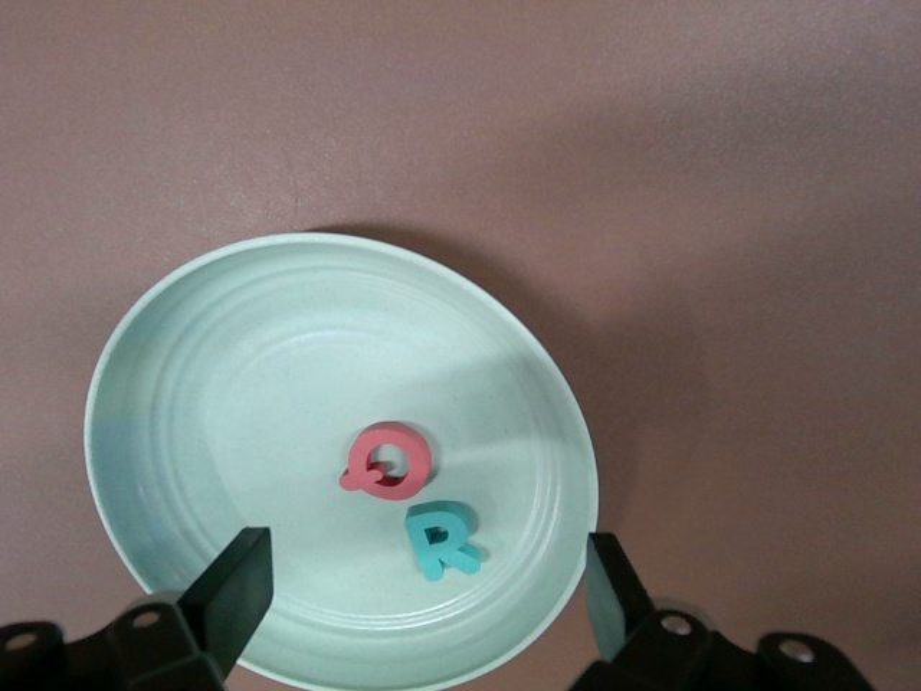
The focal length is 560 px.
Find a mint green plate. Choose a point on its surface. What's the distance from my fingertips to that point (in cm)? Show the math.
Where the fingertips would meet: at (430, 562), depth ≈ 16.4 cm
Mint green plate: at (241, 377), depth ≈ 22.7 cm
Forward = object depth − fingertip depth = 22.7 − 16.4 = 6.3 cm
Right of the fingertips ≈ -8.1 cm
Down from the fingertips ≈ -5.2 cm
Distance = √(forward² + right² + down²) = √(6.3² + (-8.1)² + (-5.2)²) = 11.5 cm
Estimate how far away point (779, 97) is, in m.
0.184
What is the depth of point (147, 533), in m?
0.238
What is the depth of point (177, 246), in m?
0.218
